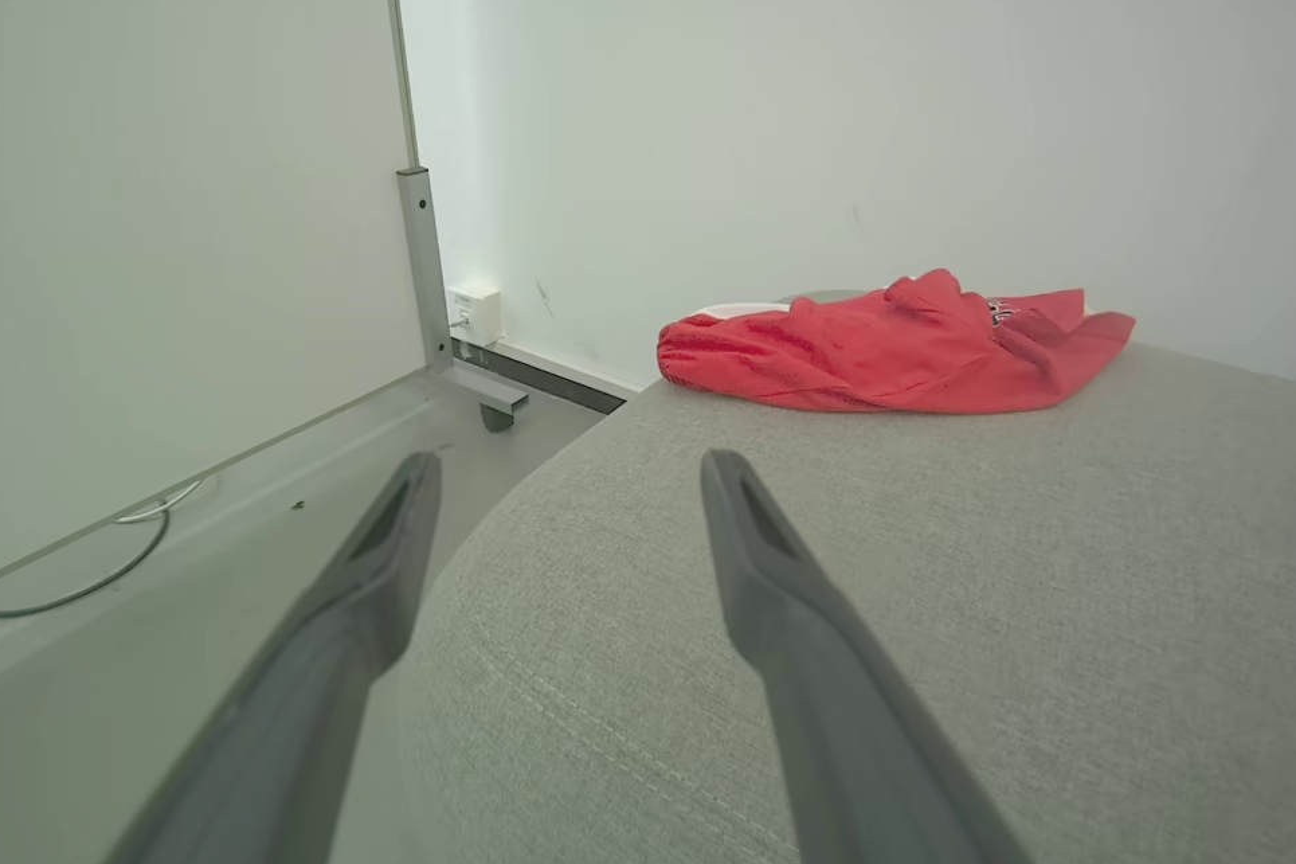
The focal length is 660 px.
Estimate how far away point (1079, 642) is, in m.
0.24
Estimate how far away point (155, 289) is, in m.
0.72
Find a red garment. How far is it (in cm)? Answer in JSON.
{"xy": [923, 347], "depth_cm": 39.3}
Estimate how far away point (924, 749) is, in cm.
6.2
